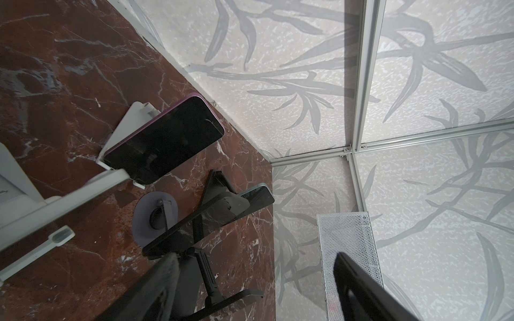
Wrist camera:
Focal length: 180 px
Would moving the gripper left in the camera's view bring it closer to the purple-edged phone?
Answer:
yes
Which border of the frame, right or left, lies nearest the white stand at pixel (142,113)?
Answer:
left
